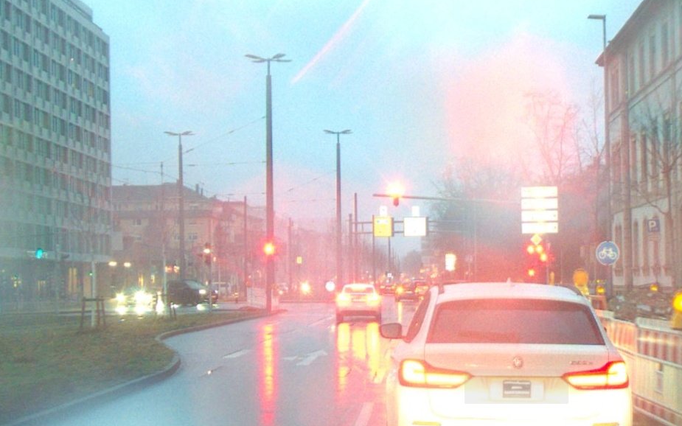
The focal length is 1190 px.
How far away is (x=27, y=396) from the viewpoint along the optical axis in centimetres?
1514

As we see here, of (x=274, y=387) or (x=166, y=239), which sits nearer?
(x=274, y=387)

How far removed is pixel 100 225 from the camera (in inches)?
1503

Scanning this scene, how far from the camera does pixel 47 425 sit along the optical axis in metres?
12.3

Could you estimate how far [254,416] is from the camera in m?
7.45

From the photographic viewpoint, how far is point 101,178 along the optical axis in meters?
38.3

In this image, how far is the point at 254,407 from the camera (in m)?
7.52

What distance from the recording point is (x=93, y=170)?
125 feet

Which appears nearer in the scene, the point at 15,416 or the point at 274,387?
the point at 274,387

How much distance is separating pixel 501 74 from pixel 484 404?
51.5 meters

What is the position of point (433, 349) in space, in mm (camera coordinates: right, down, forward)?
(601, 856, 7781)

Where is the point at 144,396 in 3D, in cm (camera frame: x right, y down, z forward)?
(-251, 226, 1568)

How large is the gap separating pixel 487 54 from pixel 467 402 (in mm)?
51505

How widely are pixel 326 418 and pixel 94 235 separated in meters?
31.4

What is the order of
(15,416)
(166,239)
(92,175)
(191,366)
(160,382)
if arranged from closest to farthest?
(15,416) < (160,382) < (191,366) < (92,175) < (166,239)

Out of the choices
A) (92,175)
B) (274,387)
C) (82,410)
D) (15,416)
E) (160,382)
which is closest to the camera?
(274,387)

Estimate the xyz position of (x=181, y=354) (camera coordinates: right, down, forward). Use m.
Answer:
(-2.98, 2.54, 22.77)

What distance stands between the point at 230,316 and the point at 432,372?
4022 centimetres

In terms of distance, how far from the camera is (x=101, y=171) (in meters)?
38.2

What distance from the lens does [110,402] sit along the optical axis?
14463 millimetres

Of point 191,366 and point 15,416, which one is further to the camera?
point 191,366

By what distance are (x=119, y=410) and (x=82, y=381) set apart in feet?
10.9

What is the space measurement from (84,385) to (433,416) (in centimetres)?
992
